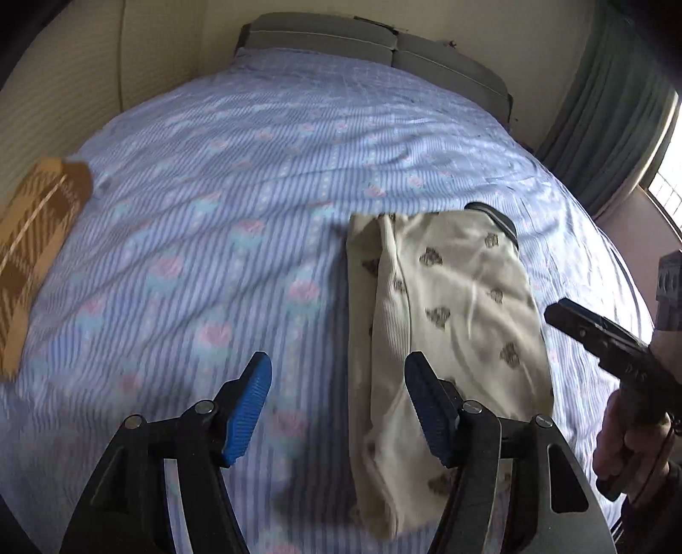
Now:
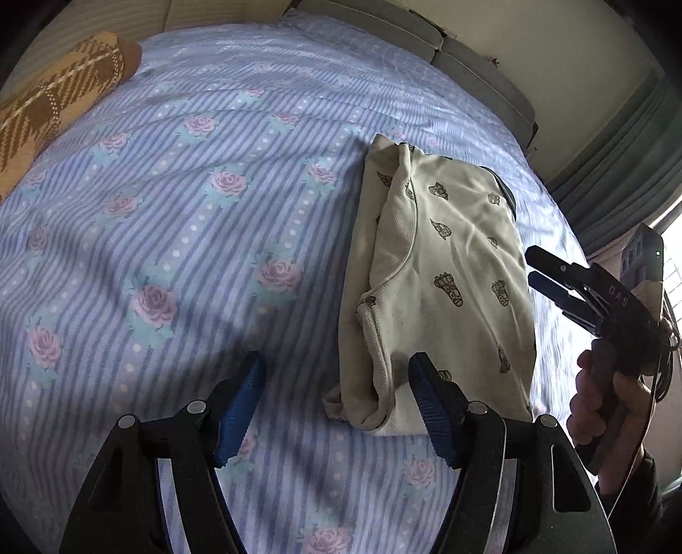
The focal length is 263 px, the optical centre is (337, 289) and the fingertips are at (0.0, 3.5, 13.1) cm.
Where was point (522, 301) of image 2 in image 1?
[535, 355]
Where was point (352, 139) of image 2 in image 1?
[327, 226]
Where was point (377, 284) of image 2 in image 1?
[375, 423]
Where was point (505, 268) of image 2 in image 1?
[513, 326]
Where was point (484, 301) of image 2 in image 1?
[492, 379]
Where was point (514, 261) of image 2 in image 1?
[522, 307]
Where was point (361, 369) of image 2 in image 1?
[373, 503]
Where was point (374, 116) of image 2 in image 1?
[346, 178]
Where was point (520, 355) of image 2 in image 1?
[536, 407]
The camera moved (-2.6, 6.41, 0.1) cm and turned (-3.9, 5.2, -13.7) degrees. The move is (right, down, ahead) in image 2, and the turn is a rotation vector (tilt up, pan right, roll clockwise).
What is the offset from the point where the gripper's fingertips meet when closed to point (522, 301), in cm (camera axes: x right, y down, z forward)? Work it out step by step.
Match in image 1: (535, 355)
Lens distortion: too large to triangulate
Estimated depth ≈ 17.8 cm
Right of the camera ≈ 15.3 cm
Down from the camera ≈ 0.9 cm
Offset = (right, down, depth) − fingertips = (15.3, 0.9, 17.8) − (0.0, 3.5, 13.1) = (15.3, -2.6, 4.7) cm
Between the fingers? no
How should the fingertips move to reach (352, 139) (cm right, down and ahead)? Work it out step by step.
Match in image 1: (327, 226)
Lens distortion: too large to triangulate
Estimated depth ≈ 20.7 cm
Right of the camera ≈ 1.3 cm
Down from the camera ≈ -13.5 cm
Offset = (right, down, depth) − fingertips = (1.3, -13.5, 20.7) − (0.0, 3.5, 13.1) = (1.3, -17.0, 7.6) cm
Between the fingers? no
